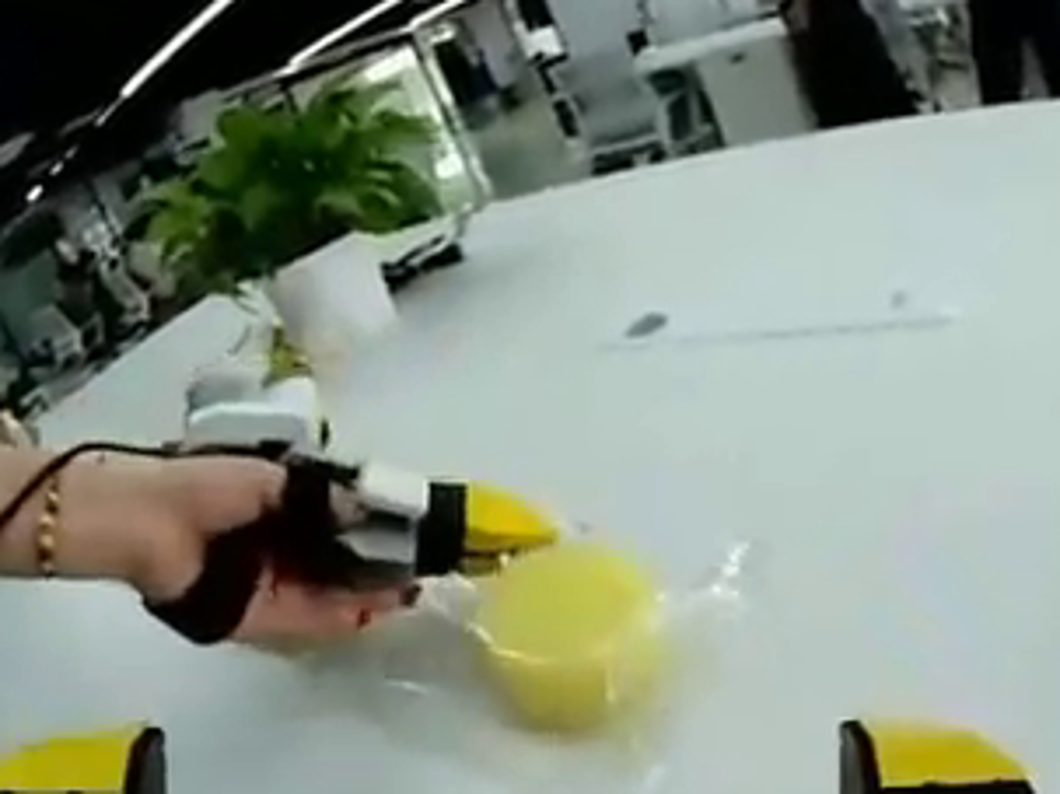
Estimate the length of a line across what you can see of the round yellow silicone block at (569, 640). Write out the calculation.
Actual size ≈ 7.4 cm
Opposite edges: (490, 667), (660, 611)
Size in pixels = sqrt((660 - 490)^2 + (667 - 611)^2) = 179 px
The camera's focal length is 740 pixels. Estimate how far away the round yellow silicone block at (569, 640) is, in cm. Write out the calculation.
Depth = focal length * actual size / size in pixels = 740 * 7.4 / 179 = 30.6 cm
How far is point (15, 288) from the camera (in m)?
5.125
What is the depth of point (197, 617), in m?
0.300
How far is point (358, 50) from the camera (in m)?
5.380
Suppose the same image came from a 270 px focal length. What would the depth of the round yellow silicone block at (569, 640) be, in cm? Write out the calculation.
Depth = focal length * actual size / size in pixels = 270 * 7.4 / 179 = 11.2 cm
